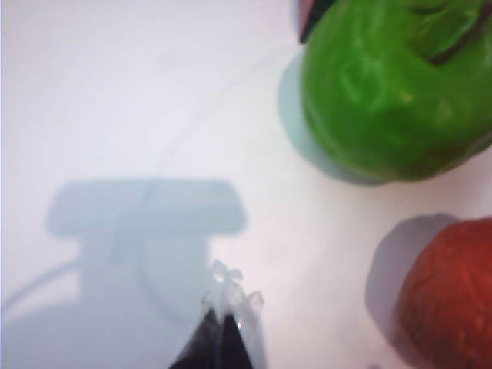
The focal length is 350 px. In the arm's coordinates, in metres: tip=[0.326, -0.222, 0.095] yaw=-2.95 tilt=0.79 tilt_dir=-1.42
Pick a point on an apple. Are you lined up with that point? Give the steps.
Apple: at (396, 88)
Going straight down, the gripper lands at: (223, 310)
Error right in the picture ≈ 0.050 m
Error up in the picture ≈ 0.070 m
Picture right, in the arm's axes = (cos(yaw), sin(yaw)) = (cos(-2.95), sin(-2.95)) = (-0.982, -0.190)
Picture up, in the arm's axes = (-sin(yaw), cos(yaw)) = (0.190, -0.982)
Move = error right × picture right + error up × picture up = 0.050 × (-0.982, -0.190) + 0.070 × (0.190, -0.982) = (-0.036, -0.078) m
Target = tip + move = (0.326, -0.222) + (-0.036, -0.078) = (0.290, -0.300) m
Distance to move = √((-0.036)² + (-0.078)²) = 0.086 m
Lined up (within 0.02 m)? 0.086 ≥ 0.02, so no
